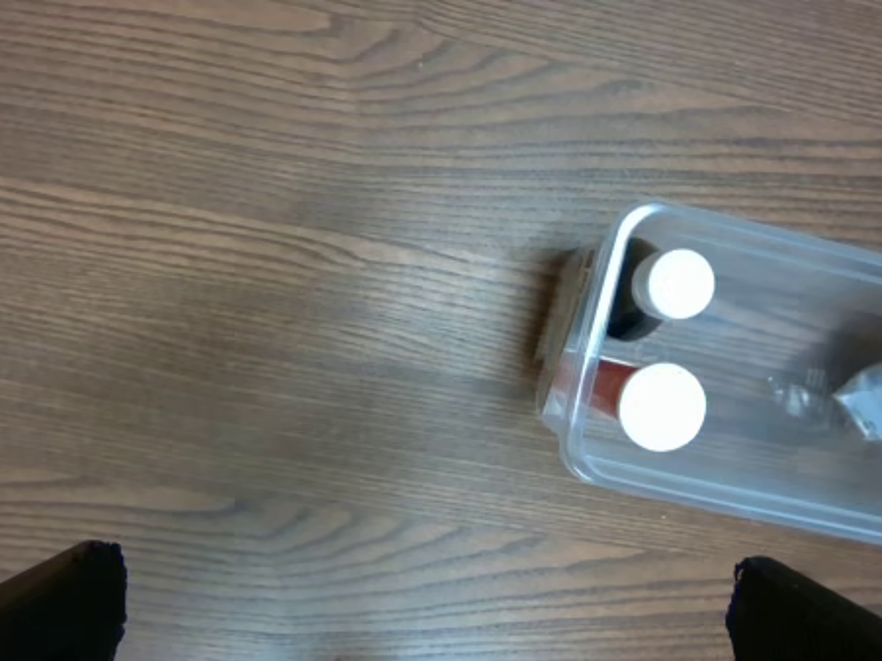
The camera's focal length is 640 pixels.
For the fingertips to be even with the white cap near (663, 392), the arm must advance 144 mm.
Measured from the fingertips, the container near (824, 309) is 401 mm away.
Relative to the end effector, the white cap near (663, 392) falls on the right.
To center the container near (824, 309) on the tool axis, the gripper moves 253 mm right and 79 mm down.
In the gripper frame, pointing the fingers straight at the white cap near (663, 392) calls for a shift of 93 mm right and 50 mm down.
